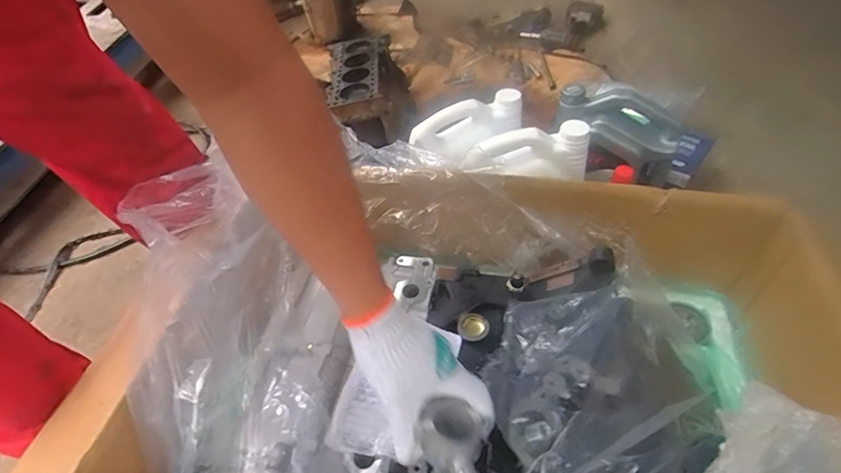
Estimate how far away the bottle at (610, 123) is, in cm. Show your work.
Opposite edges: (560, 91), (677, 149)
True span ~ 24.4 cm
Apparent span = sqrt((677 - 560)**2 + (149 - 91)**2) = 131 px
Focal length ~ 450 px
Distance = focal length * true span / apparent span = 450 * 24.4 / 131 = 83.8 cm
